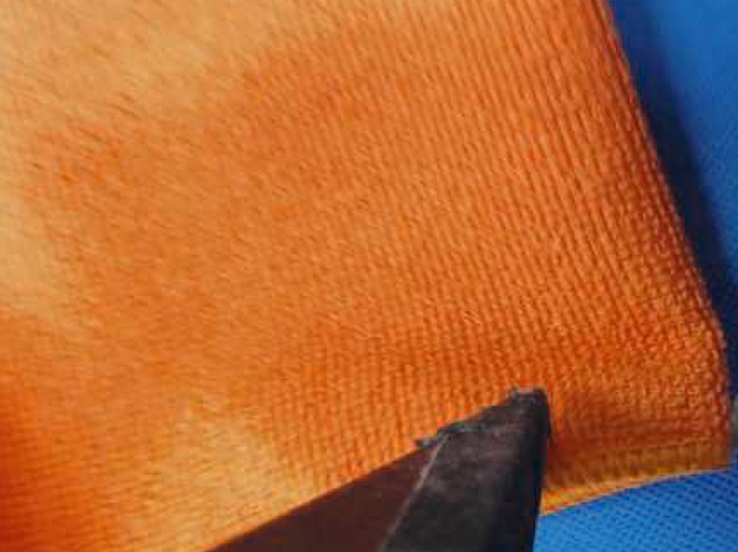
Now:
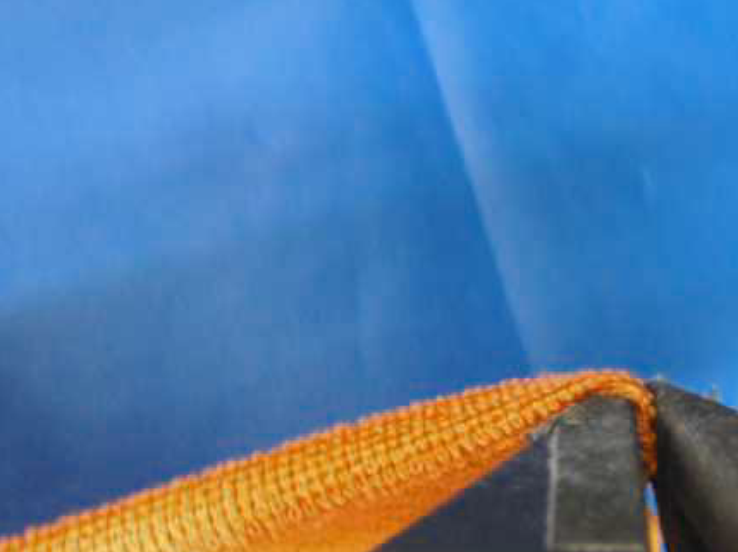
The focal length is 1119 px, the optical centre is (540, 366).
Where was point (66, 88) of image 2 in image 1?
out of view
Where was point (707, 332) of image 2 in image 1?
out of view
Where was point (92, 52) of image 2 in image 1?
out of view
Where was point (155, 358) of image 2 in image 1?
out of view
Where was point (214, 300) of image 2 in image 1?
out of view
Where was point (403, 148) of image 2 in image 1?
out of view
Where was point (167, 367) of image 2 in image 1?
out of view
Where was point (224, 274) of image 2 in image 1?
out of view
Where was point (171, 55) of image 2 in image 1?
out of view
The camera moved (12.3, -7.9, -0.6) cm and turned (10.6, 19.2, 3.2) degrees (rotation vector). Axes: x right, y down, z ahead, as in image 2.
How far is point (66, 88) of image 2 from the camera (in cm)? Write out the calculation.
Match in image 1: out of view, so can't triangulate
Depth ≈ 24.1 cm
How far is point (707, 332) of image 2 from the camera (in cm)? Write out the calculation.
Match in image 1: out of view, so can't triangulate
Depth ≈ 26.0 cm
